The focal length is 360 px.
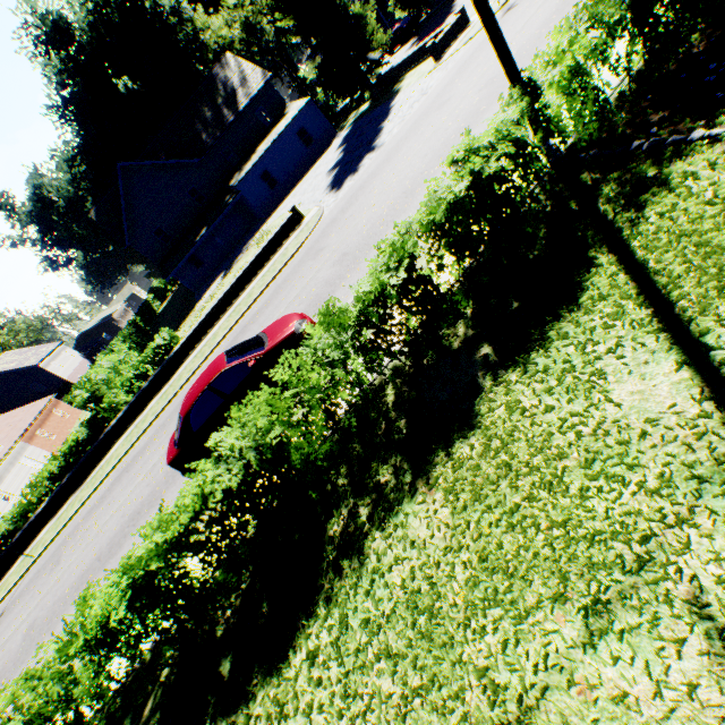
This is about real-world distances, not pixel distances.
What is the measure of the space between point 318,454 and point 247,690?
123 inches

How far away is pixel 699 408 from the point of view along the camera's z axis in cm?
330

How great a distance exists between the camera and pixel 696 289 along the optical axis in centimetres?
386

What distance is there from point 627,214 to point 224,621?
859 centimetres

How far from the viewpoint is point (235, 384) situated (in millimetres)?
8539

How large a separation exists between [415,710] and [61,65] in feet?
201

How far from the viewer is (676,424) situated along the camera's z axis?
3322 millimetres

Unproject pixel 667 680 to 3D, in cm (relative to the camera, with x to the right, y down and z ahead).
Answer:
(213, 222, 253)

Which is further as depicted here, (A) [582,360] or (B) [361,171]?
(B) [361,171]

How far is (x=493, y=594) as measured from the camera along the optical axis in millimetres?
3490

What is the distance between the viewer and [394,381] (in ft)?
21.4

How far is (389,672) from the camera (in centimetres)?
373

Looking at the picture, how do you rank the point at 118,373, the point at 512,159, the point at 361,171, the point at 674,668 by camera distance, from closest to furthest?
the point at 674,668
the point at 512,159
the point at 361,171
the point at 118,373

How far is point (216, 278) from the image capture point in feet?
104

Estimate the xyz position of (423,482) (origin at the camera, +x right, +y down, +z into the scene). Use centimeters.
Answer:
(81, 160, 487)

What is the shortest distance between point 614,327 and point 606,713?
360cm

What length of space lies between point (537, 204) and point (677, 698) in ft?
19.8

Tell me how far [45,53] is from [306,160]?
1314 inches

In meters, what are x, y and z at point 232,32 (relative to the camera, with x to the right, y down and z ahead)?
(-12.89, -32.82, 36.03)

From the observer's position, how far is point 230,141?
113ft

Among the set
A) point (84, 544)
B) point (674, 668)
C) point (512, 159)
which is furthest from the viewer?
point (84, 544)

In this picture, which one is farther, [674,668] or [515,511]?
[515,511]

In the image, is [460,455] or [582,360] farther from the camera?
[460,455]
